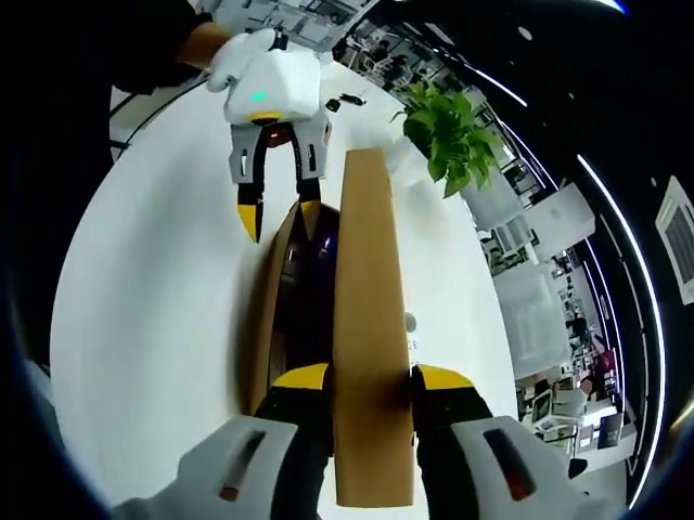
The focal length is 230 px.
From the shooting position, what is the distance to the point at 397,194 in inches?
24.78

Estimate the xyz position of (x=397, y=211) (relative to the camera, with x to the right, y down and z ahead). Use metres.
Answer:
(0.089, -0.136, 0.582)

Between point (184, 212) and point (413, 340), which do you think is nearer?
point (184, 212)

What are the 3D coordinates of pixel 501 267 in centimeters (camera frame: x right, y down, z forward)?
(198.3, 4.3, 287.0)

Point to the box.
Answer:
(265,325)

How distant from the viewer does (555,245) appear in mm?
3561

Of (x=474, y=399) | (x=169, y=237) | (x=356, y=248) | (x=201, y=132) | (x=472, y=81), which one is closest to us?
(x=474, y=399)

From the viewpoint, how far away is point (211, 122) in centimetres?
32.9

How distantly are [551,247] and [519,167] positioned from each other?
230.7 cm

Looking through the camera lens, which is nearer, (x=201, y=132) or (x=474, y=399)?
(x=474, y=399)

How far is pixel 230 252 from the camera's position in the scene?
276mm

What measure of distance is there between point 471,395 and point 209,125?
0.552 metres

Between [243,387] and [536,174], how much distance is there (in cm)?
631.8

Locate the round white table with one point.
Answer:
[151, 303]

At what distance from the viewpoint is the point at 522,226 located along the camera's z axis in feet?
8.605

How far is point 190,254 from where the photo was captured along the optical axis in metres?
0.237

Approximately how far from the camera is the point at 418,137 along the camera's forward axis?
526 mm

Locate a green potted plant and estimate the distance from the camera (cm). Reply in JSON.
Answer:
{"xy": [450, 135], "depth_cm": 48.8}

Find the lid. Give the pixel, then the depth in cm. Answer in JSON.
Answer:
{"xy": [369, 271], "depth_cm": 14.1}

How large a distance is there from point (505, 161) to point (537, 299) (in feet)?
19.198

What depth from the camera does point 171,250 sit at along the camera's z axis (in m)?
0.220
